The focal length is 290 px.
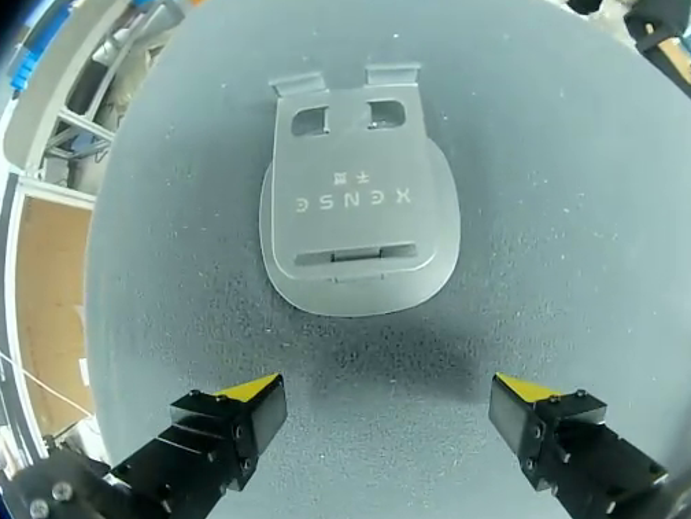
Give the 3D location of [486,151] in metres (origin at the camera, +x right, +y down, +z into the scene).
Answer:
(0.063, -0.051, 0.115)

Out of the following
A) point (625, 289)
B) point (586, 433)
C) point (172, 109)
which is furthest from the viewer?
point (172, 109)

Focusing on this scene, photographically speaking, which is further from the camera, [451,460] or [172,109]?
[172,109]

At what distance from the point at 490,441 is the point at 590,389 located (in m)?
0.063

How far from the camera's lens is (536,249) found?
0.109m

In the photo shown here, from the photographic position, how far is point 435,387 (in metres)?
0.111

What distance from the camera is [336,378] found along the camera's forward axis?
0.382ft

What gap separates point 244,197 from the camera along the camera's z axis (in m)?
0.127

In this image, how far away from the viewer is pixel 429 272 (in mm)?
114

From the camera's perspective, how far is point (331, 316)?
0.118 meters

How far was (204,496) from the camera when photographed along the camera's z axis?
0.044 metres

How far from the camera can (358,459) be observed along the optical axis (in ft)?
0.368

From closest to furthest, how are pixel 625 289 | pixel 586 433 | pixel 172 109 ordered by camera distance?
pixel 586 433, pixel 625 289, pixel 172 109

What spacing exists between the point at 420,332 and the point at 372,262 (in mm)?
40

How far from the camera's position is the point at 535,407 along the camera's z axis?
6.1cm

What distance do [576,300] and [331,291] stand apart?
0.116 metres

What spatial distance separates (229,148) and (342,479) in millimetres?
173

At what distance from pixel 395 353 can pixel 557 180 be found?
11.4 centimetres

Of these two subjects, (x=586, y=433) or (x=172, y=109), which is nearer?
(x=586, y=433)

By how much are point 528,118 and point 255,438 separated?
0.597 feet

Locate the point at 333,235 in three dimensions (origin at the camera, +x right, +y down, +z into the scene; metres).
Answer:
(-0.004, -0.008, 0.099)

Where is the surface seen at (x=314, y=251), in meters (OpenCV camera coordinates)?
(-0.011, -0.003, 0.100)

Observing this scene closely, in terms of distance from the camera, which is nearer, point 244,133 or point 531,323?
point 531,323
